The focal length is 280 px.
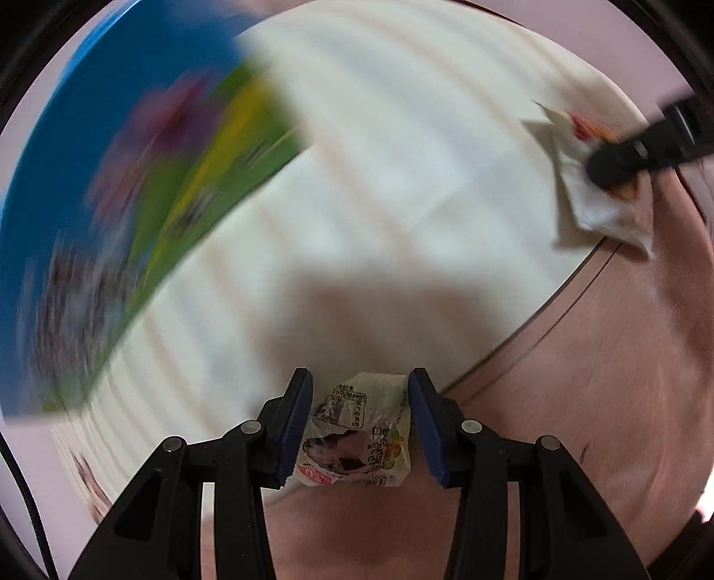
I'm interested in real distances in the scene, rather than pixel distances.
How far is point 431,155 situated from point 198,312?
6.04 inches

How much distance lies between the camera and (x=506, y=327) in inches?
4.63

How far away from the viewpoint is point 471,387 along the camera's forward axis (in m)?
0.12

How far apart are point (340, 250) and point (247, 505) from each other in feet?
0.36

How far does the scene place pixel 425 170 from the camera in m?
0.12

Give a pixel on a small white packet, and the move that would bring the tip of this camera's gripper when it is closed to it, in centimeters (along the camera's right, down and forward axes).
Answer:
(357, 435), offset (0.0, 2.3, -2.3)

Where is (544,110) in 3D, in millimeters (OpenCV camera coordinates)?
(111, -113, 105)

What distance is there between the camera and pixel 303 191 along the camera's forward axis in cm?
13.3

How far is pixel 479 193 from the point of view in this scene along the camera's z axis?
0.12 metres

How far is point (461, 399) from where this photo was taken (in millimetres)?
125

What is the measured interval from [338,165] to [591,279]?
151 mm

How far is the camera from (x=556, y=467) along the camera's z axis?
47mm

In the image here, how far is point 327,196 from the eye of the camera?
131mm

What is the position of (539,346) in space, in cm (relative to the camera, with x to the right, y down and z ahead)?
(9.2, 2.3, 11.5)

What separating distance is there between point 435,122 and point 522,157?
50 millimetres

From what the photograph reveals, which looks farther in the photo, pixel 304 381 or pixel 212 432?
pixel 212 432
